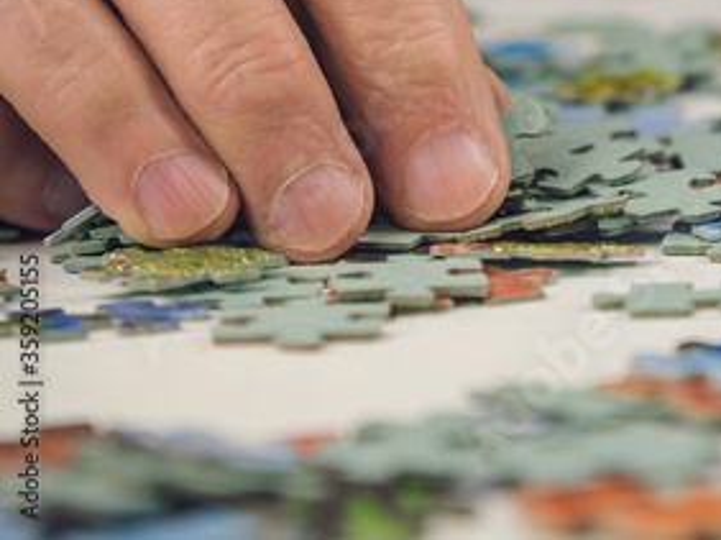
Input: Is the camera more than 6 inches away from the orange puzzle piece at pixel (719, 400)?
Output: yes
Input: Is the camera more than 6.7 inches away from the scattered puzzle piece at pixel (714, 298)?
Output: yes
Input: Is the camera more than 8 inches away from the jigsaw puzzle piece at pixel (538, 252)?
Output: yes
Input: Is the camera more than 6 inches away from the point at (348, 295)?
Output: yes
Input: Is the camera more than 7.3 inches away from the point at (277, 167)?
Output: yes
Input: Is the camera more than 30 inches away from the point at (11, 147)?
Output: no
